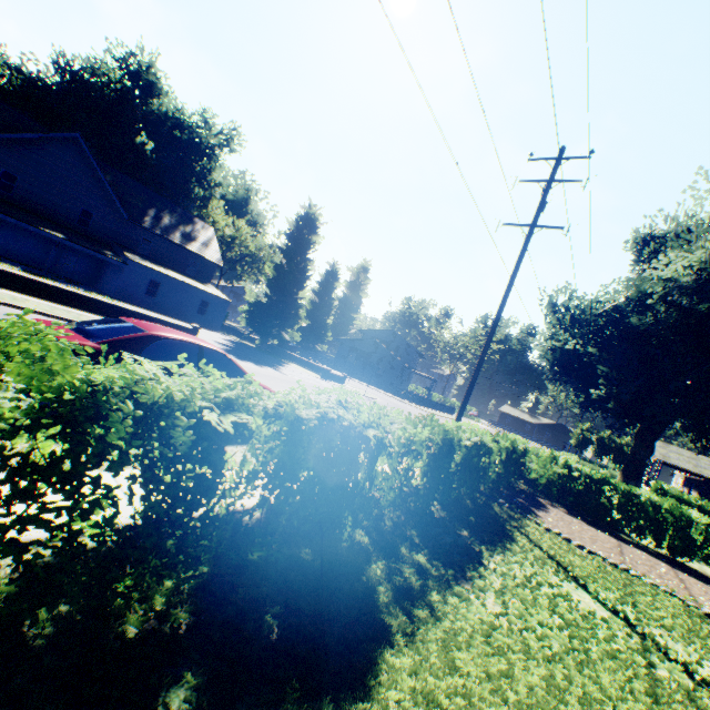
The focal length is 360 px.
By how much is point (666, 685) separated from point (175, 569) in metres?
5.98

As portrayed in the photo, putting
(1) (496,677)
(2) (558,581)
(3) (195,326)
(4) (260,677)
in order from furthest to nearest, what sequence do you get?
(3) (195,326) > (2) (558,581) > (1) (496,677) > (4) (260,677)

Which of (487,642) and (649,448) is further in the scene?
(649,448)

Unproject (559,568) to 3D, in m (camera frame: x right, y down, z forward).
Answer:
(4.03, 4.21, 7.00)

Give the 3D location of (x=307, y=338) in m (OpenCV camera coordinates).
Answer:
(-7.25, -2.47, 54.59)

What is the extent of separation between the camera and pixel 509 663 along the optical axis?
3.68 metres

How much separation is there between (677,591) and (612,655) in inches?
252

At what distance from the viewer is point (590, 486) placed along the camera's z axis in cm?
1387

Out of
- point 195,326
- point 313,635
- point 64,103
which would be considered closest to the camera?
point 313,635

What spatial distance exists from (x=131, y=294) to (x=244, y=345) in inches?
400

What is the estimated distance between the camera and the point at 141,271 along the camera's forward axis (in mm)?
30297

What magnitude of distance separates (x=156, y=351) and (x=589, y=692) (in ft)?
23.3

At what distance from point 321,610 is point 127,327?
5109 millimetres

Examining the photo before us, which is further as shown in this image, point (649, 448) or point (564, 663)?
point (649, 448)

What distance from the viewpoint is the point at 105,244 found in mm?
31656

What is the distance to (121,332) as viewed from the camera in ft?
18.6

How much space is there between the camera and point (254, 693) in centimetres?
233

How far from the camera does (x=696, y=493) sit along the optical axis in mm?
42812

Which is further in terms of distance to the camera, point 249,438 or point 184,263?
point 184,263

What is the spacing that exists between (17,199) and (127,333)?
3278 centimetres

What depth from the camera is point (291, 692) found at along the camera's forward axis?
253cm

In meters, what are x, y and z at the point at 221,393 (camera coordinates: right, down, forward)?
(-1.06, 0.30, 2.80)

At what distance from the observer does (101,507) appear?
2.33 metres
